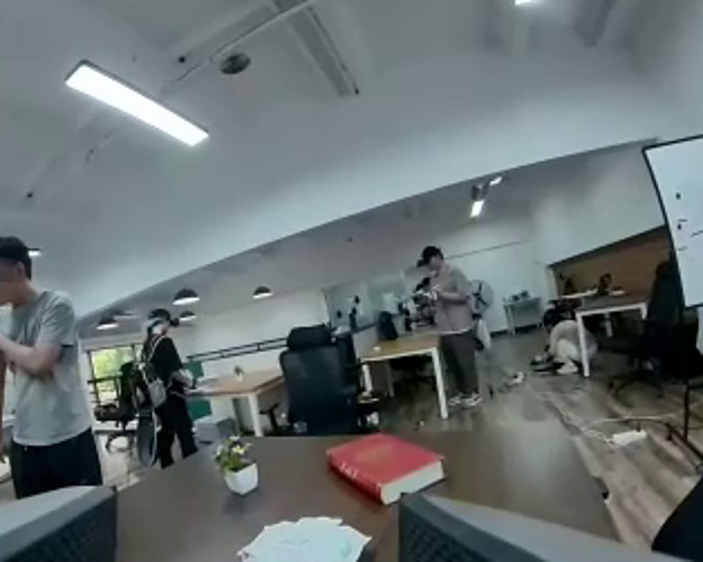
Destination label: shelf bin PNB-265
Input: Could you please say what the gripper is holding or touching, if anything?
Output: The gripper does not appear to be holding anything.
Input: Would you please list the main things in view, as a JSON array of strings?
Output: ["red book", "small potted plant", "pale crumpled item", "dark tabletop", "desks", "office chairs", "people", "whiteboard", "ceiling lights", "power strip"]
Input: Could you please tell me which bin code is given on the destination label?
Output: PNB-265
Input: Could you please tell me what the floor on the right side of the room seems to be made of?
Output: The floor seems to be made of wood or wood-look planks.
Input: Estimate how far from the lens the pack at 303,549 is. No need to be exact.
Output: 45 centimeters
